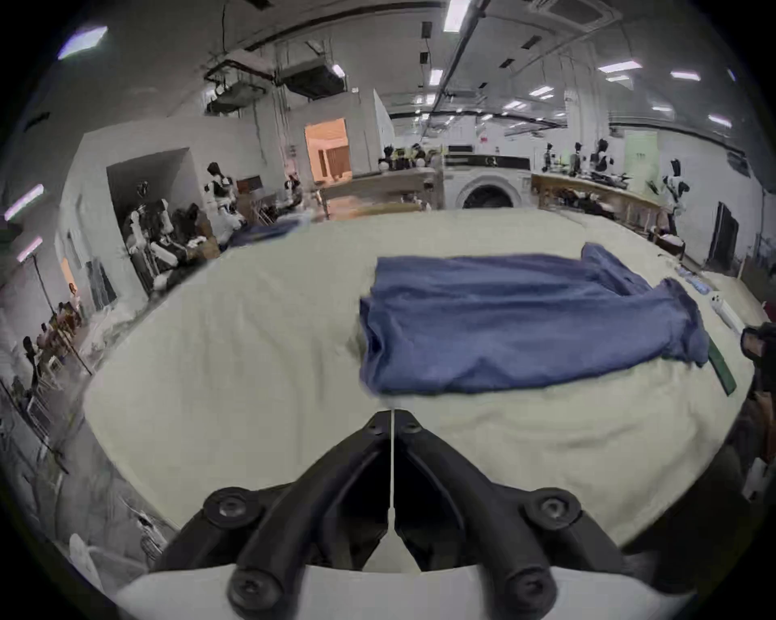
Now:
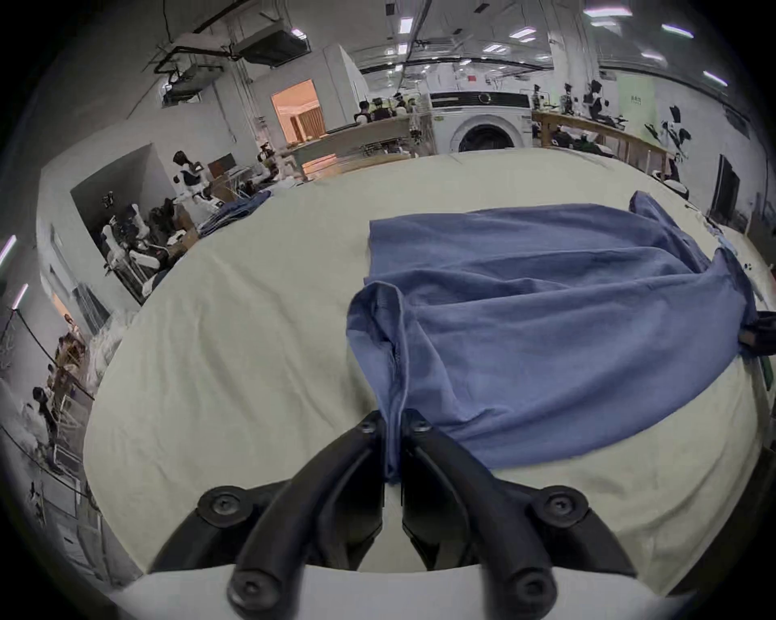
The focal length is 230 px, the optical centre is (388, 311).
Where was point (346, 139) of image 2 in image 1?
[368, 185]
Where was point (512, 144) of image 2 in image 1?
[511, 203]
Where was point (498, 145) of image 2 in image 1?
[498, 202]
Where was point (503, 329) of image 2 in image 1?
[450, 313]
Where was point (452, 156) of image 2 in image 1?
[453, 212]
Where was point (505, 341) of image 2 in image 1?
[450, 318]
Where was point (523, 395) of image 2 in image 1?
[457, 344]
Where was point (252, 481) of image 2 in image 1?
[284, 380]
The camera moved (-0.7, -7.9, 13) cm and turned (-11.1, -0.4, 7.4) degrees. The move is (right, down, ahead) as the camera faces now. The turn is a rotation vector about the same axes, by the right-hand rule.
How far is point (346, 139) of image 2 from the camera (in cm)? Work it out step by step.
Match in image 1: (368, 185)
Lens distortion: too large to triangulate
Estimated depth ≈ 106.7 cm
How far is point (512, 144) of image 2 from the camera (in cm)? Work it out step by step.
Match in image 1: (511, 203)
Lens distortion: too large to triangulate
Estimated depth ≈ 94.7 cm
